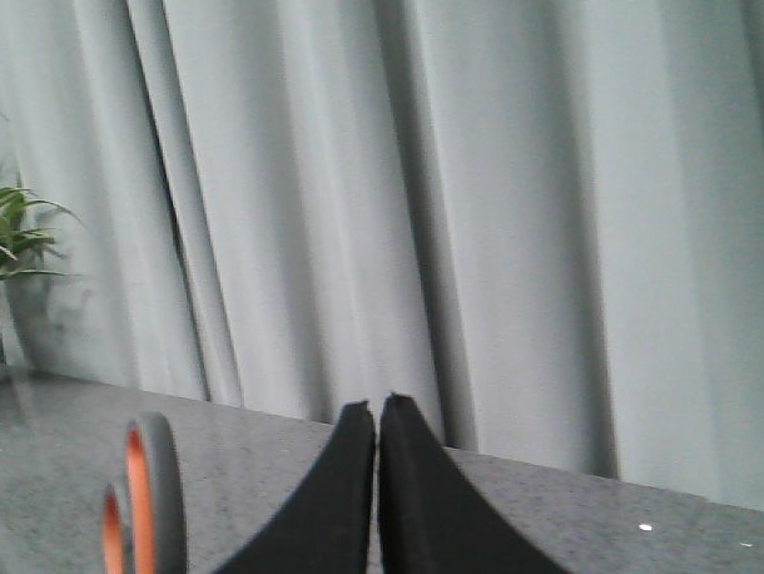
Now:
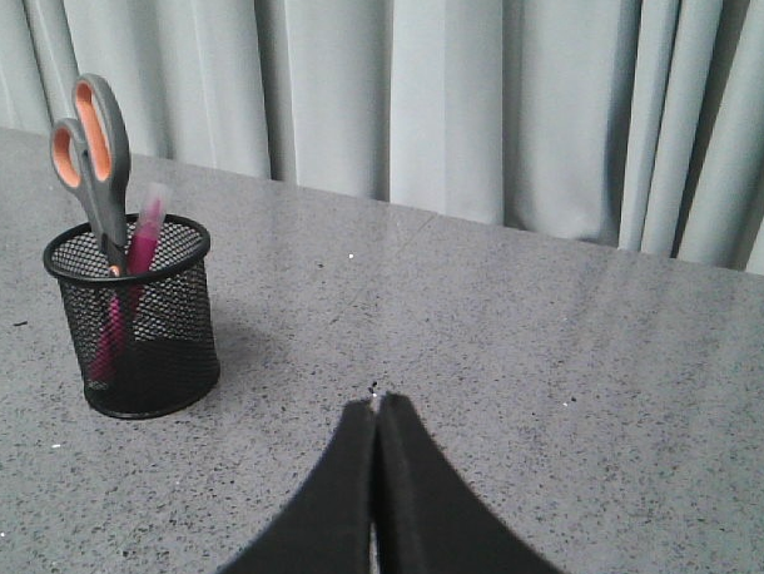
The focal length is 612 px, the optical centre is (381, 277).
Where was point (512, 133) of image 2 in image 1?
out of view
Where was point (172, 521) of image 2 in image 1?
out of view
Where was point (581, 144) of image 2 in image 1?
out of view
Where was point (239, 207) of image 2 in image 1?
hidden
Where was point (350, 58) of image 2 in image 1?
[541, 289]
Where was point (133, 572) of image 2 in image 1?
out of view
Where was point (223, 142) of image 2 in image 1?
hidden
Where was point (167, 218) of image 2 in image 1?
out of view
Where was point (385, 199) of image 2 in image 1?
[617, 473]
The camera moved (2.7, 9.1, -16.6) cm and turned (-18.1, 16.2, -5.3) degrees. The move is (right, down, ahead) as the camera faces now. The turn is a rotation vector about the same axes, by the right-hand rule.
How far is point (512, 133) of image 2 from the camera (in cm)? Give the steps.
In image 1: out of view, so can't triangulate
Depth ≈ 63.3 cm
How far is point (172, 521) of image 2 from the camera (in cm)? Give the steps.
In image 1: out of view, so can't triangulate
Depth ≈ 29.9 cm
